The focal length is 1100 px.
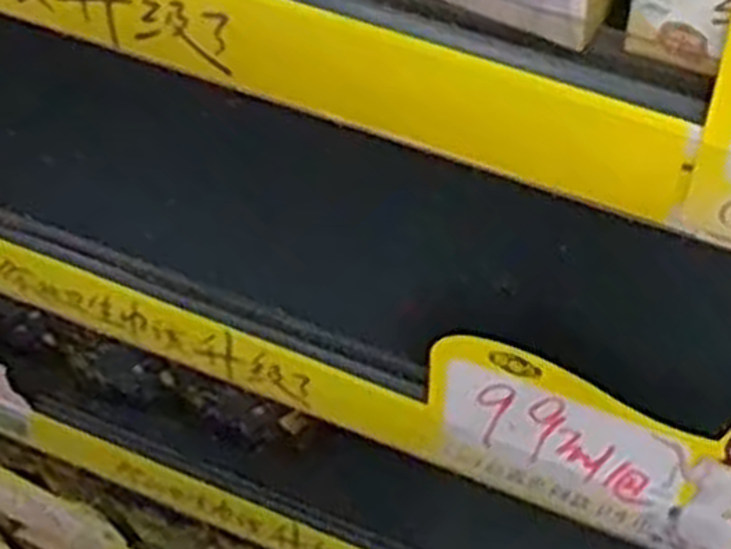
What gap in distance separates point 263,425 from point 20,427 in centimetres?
20.2

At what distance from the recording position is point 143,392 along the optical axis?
0.79 m

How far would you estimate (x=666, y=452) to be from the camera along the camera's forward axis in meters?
0.49

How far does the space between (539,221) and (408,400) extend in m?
0.12

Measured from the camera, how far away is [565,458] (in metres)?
0.53

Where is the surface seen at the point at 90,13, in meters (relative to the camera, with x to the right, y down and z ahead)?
(-0.097, -0.094, 0.404)

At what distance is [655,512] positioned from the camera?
518 millimetres

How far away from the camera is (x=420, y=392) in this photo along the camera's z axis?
549 mm

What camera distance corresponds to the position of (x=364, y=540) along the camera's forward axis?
30.49 inches

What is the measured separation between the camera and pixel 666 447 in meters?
0.49

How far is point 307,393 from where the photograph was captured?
0.58 m

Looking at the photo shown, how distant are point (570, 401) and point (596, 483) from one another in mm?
50

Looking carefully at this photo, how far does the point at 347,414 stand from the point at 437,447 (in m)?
0.05

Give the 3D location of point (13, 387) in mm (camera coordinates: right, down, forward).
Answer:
(-245, 78, 834)

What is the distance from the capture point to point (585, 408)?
503 mm

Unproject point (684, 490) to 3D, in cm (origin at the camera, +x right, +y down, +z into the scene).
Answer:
(14.8, 10.0, 50.4)
